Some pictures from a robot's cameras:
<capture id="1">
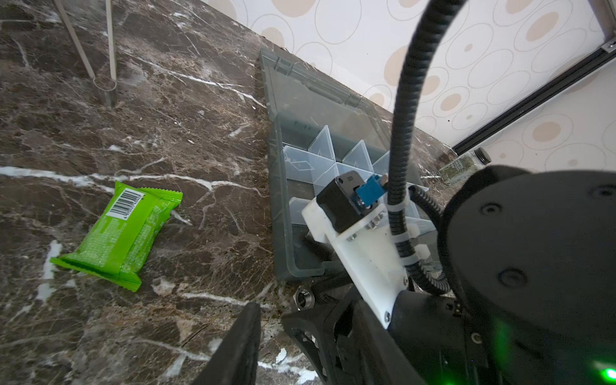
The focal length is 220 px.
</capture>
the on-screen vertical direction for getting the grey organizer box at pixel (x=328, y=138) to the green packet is down
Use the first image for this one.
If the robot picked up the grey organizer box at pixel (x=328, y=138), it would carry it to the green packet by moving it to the left in the frame.
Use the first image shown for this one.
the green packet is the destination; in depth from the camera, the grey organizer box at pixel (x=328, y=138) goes closer
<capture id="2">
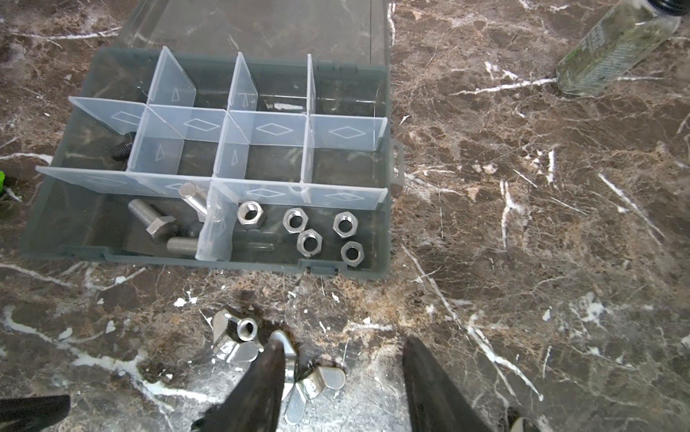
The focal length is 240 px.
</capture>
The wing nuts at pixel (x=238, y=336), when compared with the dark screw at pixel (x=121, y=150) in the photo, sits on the right.
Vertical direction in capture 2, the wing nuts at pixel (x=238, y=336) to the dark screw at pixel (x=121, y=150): up.
